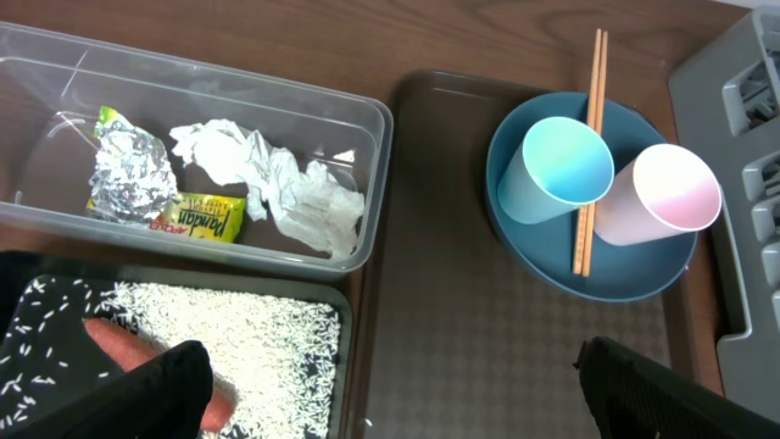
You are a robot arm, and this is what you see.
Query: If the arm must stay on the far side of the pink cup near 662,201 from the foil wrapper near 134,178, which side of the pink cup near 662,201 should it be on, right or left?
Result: right
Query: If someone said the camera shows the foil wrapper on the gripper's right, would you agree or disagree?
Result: disagree
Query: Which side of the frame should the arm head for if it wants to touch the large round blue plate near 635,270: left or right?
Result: right
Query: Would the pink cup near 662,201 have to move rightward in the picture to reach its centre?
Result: no
